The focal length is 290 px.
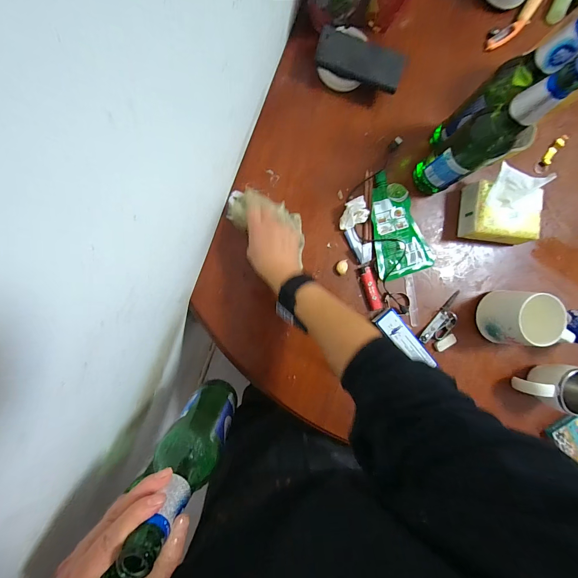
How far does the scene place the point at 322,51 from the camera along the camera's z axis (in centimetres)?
50.3

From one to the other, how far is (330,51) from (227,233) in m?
0.342

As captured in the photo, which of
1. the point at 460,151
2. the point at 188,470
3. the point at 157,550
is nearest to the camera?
the point at 157,550

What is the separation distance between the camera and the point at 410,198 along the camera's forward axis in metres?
0.560

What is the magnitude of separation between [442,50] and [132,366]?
74.0cm

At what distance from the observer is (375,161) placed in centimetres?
55.1

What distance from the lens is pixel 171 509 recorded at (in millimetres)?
244

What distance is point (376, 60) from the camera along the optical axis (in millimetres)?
497

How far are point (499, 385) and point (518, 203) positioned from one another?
0.337 metres

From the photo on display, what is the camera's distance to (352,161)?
545 millimetres

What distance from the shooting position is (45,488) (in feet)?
0.789

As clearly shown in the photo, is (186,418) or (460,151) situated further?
(460,151)

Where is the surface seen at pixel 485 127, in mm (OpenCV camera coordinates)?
(261, -213, 399)

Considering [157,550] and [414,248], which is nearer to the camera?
[157,550]

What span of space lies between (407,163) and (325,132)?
163 millimetres

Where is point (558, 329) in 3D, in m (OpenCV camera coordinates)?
(0.446, 0.067, 0.481)

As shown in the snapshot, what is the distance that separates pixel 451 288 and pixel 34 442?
61.0cm

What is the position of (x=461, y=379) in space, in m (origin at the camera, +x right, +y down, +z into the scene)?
(0.329, 0.175, 0.553)

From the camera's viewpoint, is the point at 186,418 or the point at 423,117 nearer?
the point at 186,418

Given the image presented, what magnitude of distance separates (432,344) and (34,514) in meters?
0.576

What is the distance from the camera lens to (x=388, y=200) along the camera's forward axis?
543mm

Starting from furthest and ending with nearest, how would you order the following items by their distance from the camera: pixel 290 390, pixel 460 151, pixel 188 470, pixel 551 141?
pixel 551 141 → pixel 290 390 → pixel 460 151 → pixel 188 470

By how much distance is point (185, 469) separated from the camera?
0.292 m
